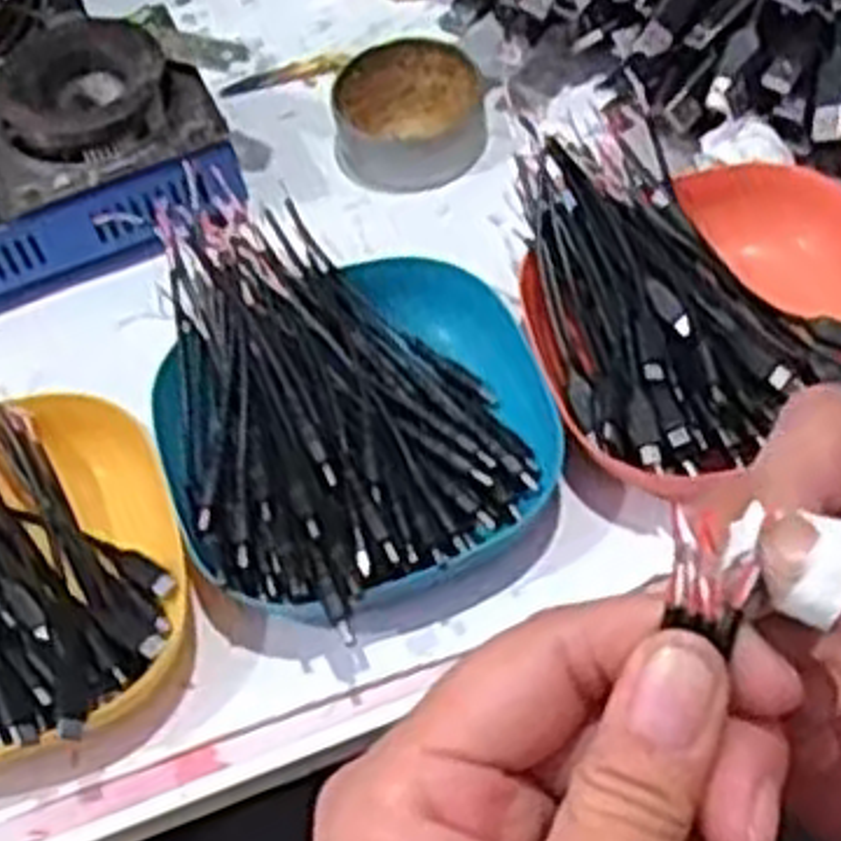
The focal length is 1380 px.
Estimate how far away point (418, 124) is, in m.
0.584
